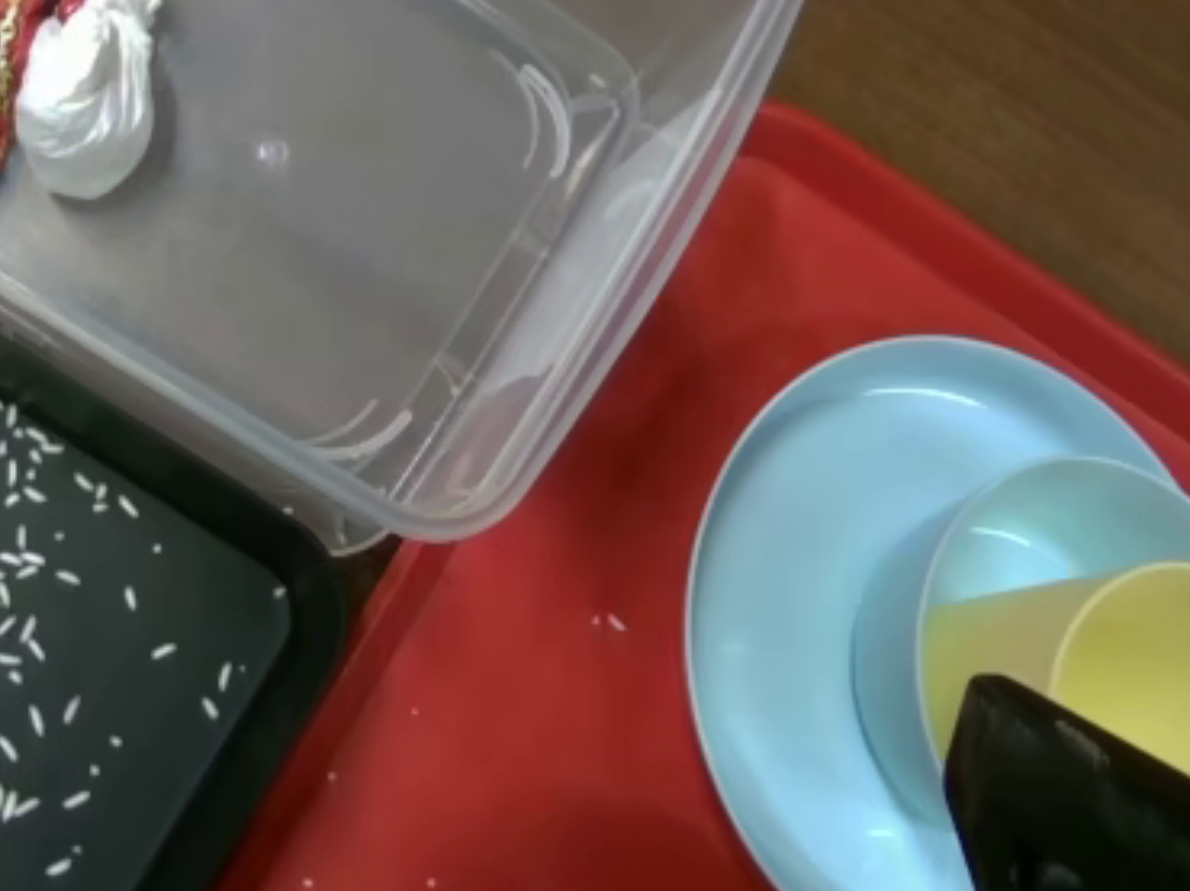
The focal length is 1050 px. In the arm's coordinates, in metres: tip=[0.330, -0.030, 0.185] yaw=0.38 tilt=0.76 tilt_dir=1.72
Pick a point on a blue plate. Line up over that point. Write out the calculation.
Blue plate: at (924, 413)
Spot straight below the gripper: (293, 686)
Error right in the picture ≈ 0.196 m
Error up in the picture ≈ 0.086 m
Picture right, in the arm's axes = (cos(yaw), sin(yaw)) = (cos(0.38), sin(0.38)) = (0.929, 0.371)
Picture up, in the arm's axes = (-sin(yaw), cos(yaw)) = (-0.371, 0.929)
Move = error right · picture right + error up · picture up = 0.196 · (0.929, 0.371) + 0.086 · (-0.371, 0.929) = (0.150, 0.153) m
New position = tip + move = (0.330, -0.030) + (0.150, 0.153) = (0.480, 0.123) m
Distance to move = √(0.150² + 0.153²) = 0.214 m
Lined up before the move (within 0.02 m)? 0.214 ≥ 0.02, so no
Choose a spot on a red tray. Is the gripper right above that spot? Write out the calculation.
Red tray: at (496, 776)
Spot straight below the gripper: (293, 686)
Error right in the picture ≈ 0.057 m
Error up in the picture ≈ -0.023 m
Picture right, in the arm's axes = (cos(yaw), sin(yaw)) = (cos(0.38), sin(0.38)) = (0.929, 0.371)
Picture up, in the arm's axes = (-sin(yaw), cos(yaw)) = (-0.371, 0.929)
Move = error right · picture right + error up · picture up = 0.057 · (0.929, 0.371) + (-0.023) · (-0.371, 0.929) = (0.061, 0.000) m
New position = tip + move = (0.330, -0.030) + (0.061, 0.000) = (0.391, -0.030) m
Distance to move = √(0.061² + 0.000²) = 0.061 m
Lined up (within 0.02 m)? 0.061 ≥ 0.02, so no
